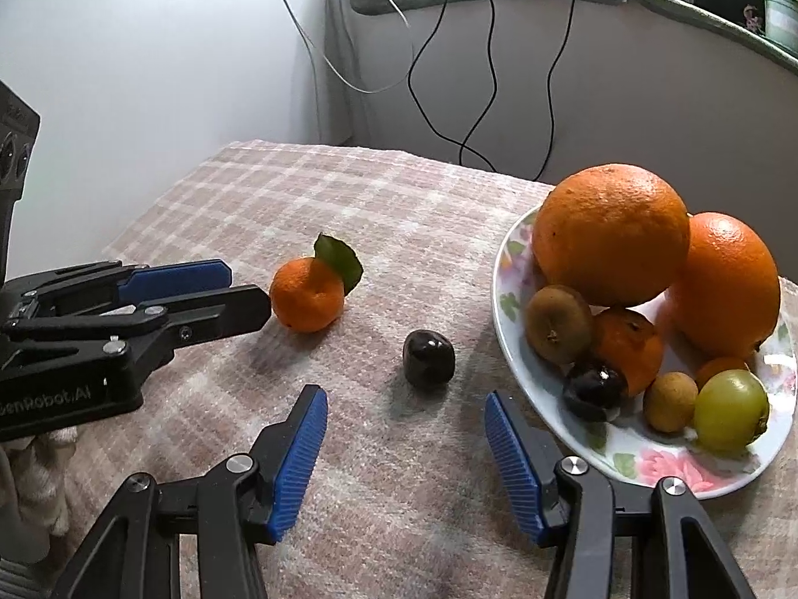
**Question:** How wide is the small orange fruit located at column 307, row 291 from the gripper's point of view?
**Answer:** 3.5 cm

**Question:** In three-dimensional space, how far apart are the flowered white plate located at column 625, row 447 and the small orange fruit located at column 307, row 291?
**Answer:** 14.9 cm

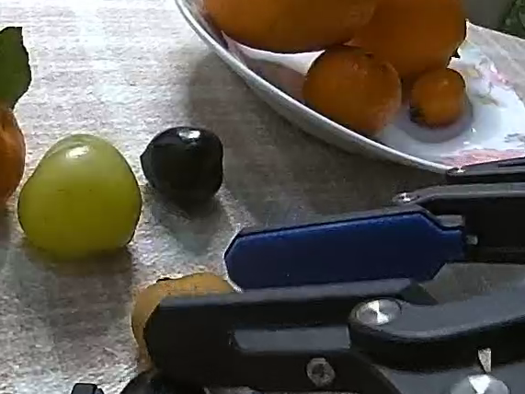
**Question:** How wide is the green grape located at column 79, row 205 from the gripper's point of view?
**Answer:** 3.3 cm

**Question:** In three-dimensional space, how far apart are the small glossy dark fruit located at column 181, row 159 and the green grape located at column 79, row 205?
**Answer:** 4.1 cm

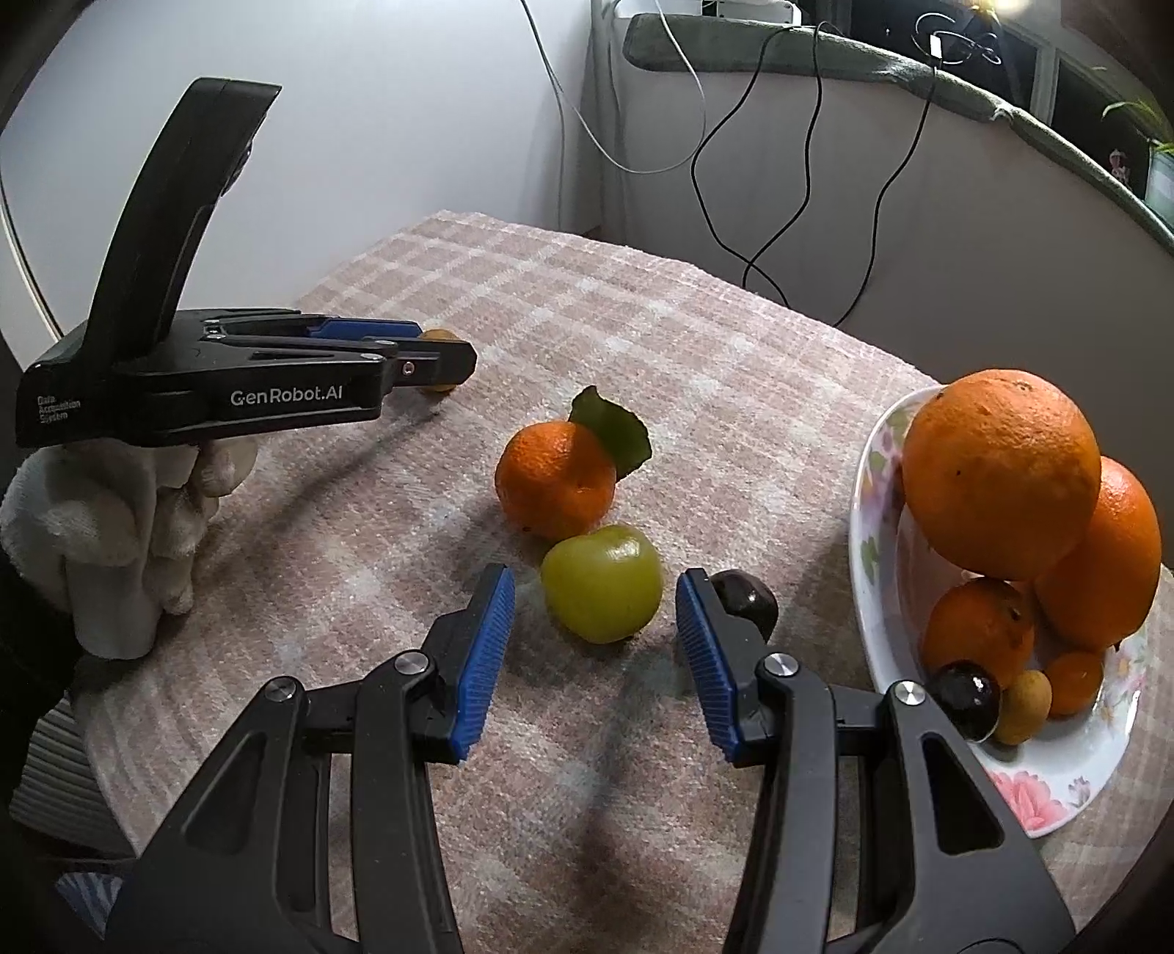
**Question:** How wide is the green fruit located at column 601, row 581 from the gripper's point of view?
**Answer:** 3.2 cm

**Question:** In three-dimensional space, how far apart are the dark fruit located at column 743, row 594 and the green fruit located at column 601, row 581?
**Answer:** 3.9 cm

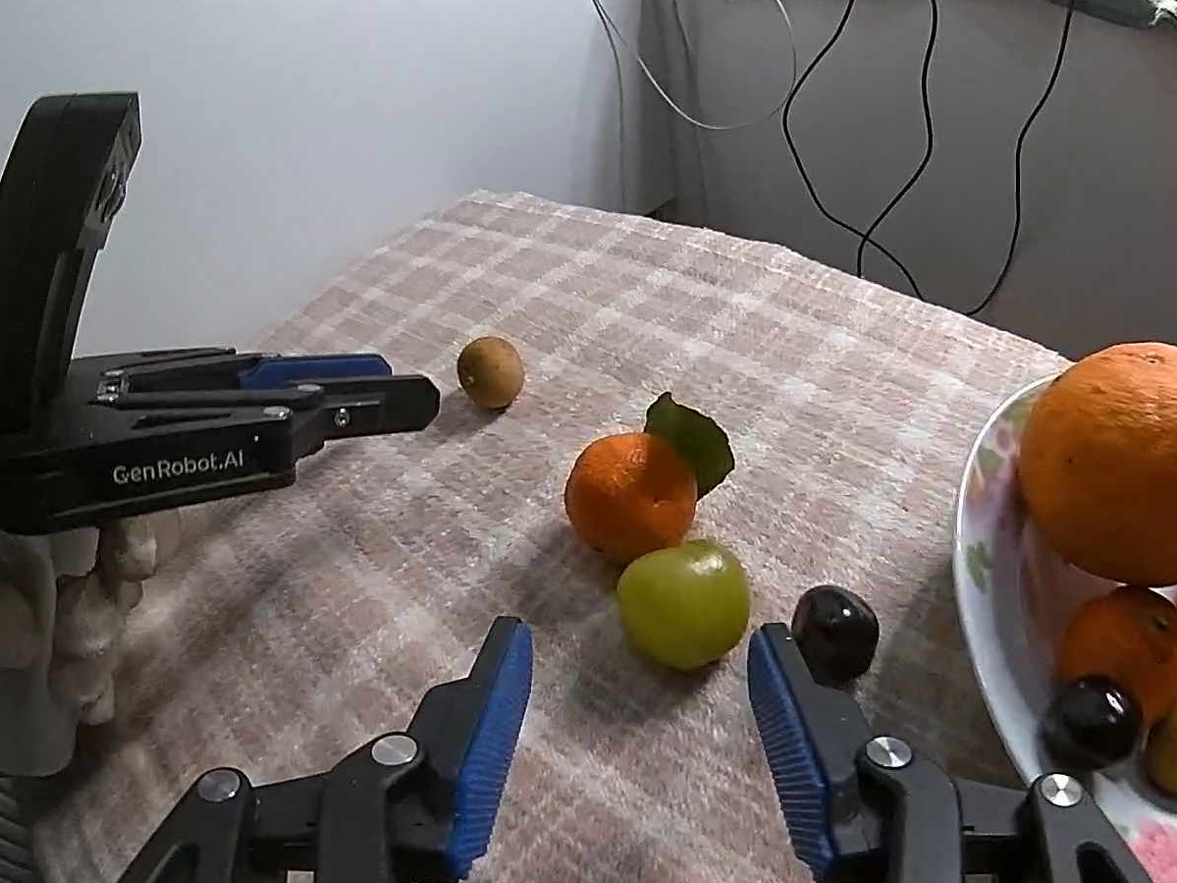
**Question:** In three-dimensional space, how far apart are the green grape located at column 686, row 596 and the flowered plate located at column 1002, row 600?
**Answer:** 8.1 cm

